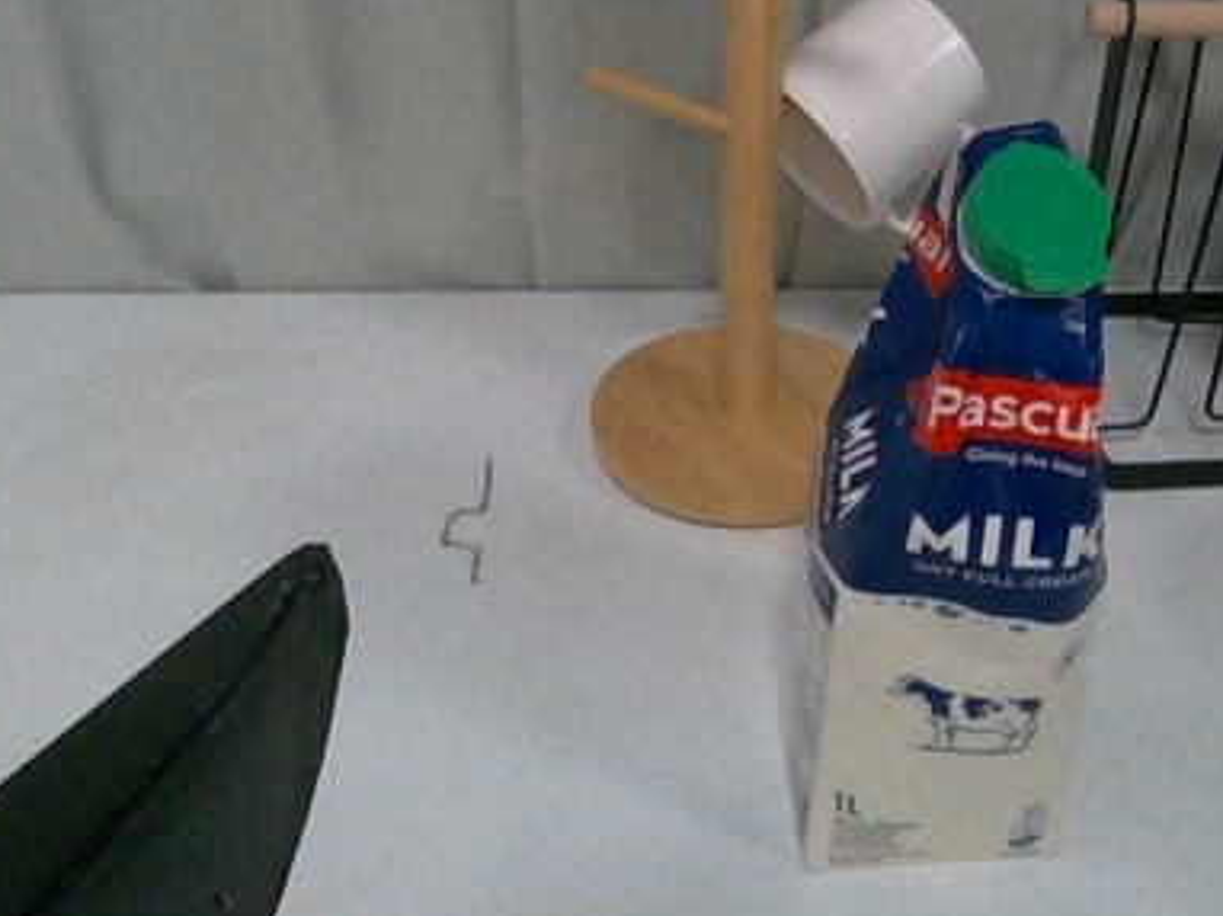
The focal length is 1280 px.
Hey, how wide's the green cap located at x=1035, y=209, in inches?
approximately 1.2 in

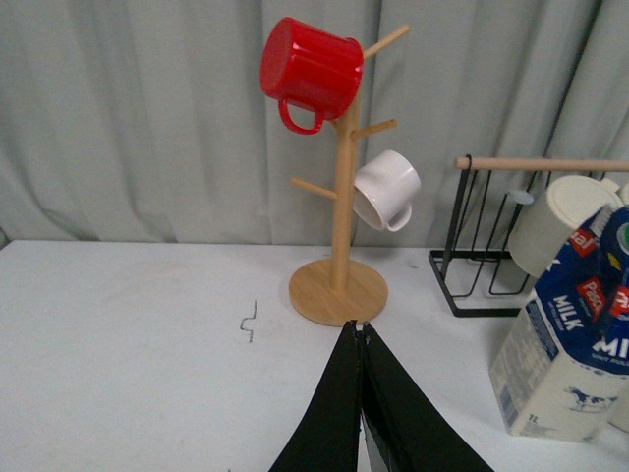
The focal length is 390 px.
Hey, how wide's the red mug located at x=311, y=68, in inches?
approximately 3.5 in

